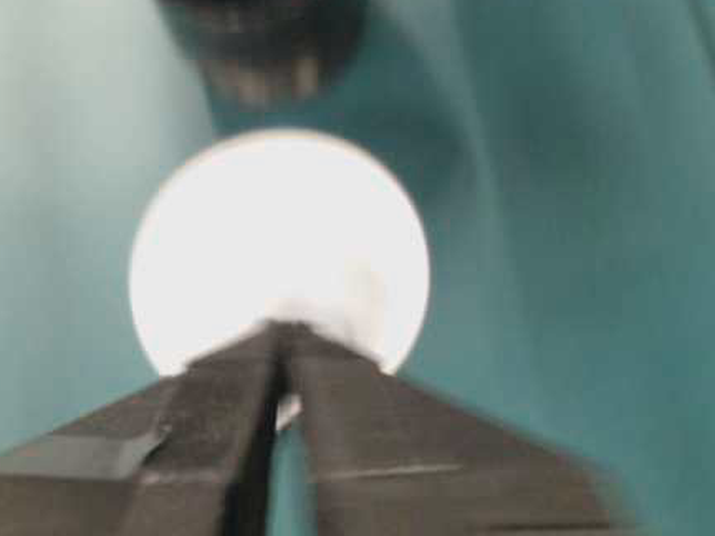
- the point at (148, 98) distance from lens: 387 millimetres
- the point at (118, 440) vs the point at (455, 47) nearer camera: the point at (118, 440)
- depth at the point at (48, 52): 395 millimetres
